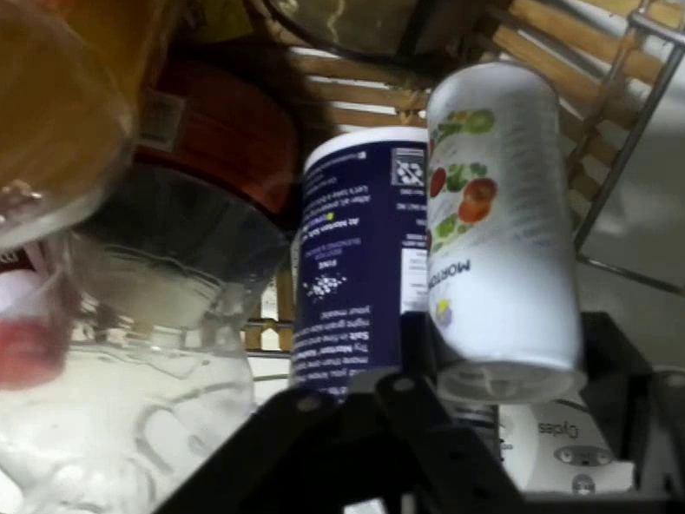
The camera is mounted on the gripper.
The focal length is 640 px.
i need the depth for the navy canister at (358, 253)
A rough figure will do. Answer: around 24 cm
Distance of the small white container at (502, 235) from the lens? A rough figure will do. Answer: around 16 cm
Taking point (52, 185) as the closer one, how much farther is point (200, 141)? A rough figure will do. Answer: around 9 cm
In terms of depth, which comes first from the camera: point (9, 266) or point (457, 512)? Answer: point (457, 512)
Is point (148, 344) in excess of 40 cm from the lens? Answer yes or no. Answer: no
